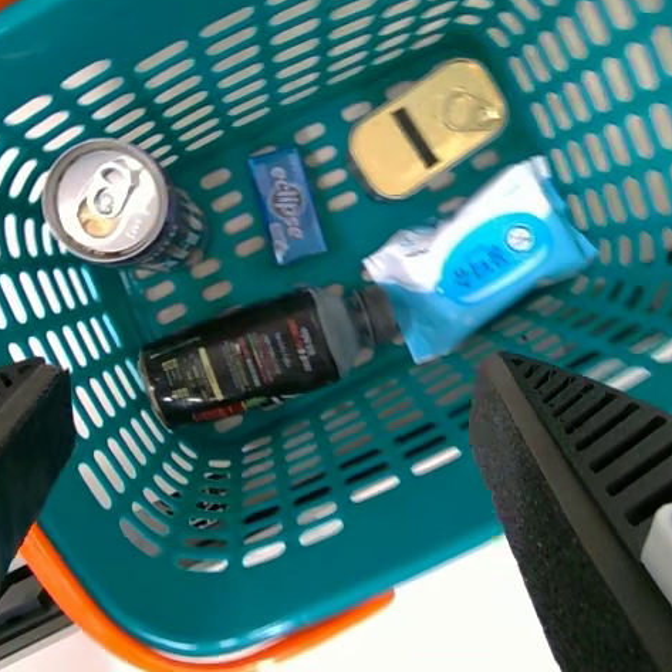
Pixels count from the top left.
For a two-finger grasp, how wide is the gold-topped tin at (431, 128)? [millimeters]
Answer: about 56 millimeters
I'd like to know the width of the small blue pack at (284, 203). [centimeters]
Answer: about 3.5 centimeters
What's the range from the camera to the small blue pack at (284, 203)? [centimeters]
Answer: about 37.0 centimeters
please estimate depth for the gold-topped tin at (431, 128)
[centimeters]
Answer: about 34.8 centimeters
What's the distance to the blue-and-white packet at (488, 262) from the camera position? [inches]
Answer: about 13.9 inches
